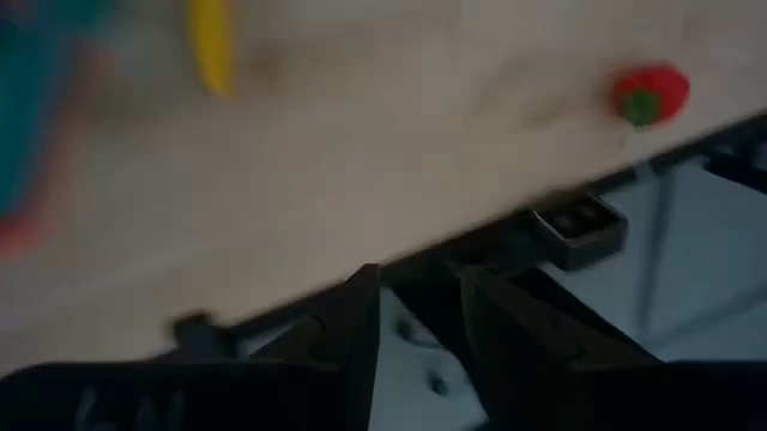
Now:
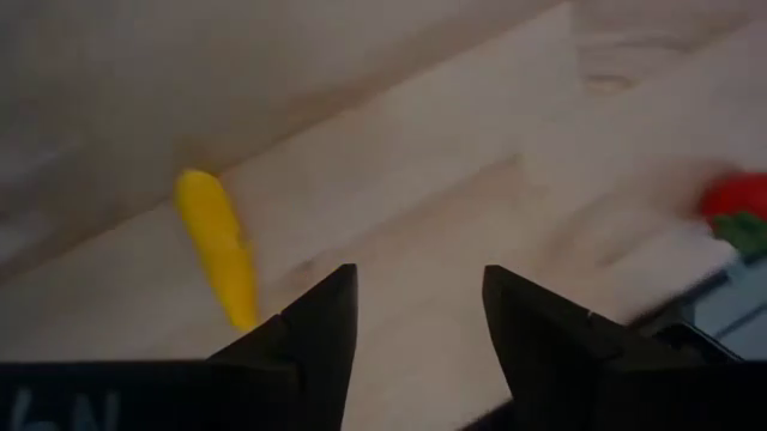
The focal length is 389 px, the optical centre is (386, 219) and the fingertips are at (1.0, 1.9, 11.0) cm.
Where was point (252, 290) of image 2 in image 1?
[229, 61]
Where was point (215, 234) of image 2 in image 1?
out of view
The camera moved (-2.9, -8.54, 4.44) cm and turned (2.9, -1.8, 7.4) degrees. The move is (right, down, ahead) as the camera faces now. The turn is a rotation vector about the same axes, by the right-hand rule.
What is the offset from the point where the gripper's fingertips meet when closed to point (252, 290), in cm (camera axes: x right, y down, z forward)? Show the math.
In image 1: (229, 61)
Lens distortion: small
Without the rotation = (229, 61) rotated by (-2.9, 1.8, -7.4) degrees = (228, 105)
Parallax in y = 105 - 290 = -185 px
Pixels from centre = 105 - 219 = -114 px
Depth = (focal length × move down - pixels from centre × move ahead) / parallax = (389 × (-8.54) - (-114) × 4.44) / (-185) = (-3322.06 - (-506.16)) / (-185) = -2815.9 / (-185) = 15.2 cm
Right of the camera = (x - centre x) × depth / focal length = (252 - 386) × 15.2 / 389 = -5.2 cm
Down from the camera = (y - centre y) × depth / focal length = (290 - 219) × 15.2 / 389 = 2.8 cm
From the fingertips = (right, down, depth) - fingertips = (-5.2, 2.8, 15.2) - (1.0, 1.9, 11.0) = (-6.2, 0.9, 4.2) cm
Between the fingers? no
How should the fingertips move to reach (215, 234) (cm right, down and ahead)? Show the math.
In image 1: out of view, so can't triangulate
Depth by eye ≈ 13.0 cm
Right of the camera = (x - centre x) × depth / focal length = (215 - 386) × 13.0 / 389 = -5.7 cm
Down from the camera = (y - centre y) × depth / focal length = (234 - 219) × 13.0 / 389 = 0.5 cm
From the fingertips = (right, down, depth) - fingertips = (-5.7, 0.5, 13.0) - (1.0, 1.9, 11.0) = (-6.7, -1.4, 2.0) cm
Between the fingers? no
